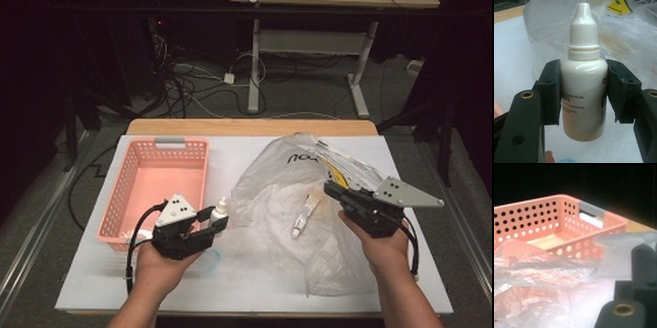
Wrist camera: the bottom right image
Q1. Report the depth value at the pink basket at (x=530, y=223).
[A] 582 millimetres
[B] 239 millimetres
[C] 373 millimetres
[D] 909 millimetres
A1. [A] 582 millimetres

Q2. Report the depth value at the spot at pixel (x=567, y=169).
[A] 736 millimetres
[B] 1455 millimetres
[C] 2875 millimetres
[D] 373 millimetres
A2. [B] 1455 millimetres

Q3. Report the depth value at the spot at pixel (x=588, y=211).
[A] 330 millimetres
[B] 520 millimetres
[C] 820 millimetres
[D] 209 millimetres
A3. [B] 520 millimetres

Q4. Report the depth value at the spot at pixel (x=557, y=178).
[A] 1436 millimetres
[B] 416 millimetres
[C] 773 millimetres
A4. [A] 1436 millimetres

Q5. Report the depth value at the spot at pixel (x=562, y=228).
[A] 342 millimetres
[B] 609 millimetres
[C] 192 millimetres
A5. [B] 609 millimetres

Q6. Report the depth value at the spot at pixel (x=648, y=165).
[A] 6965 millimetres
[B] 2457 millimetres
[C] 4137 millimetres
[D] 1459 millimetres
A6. [D] 1459 millimetres

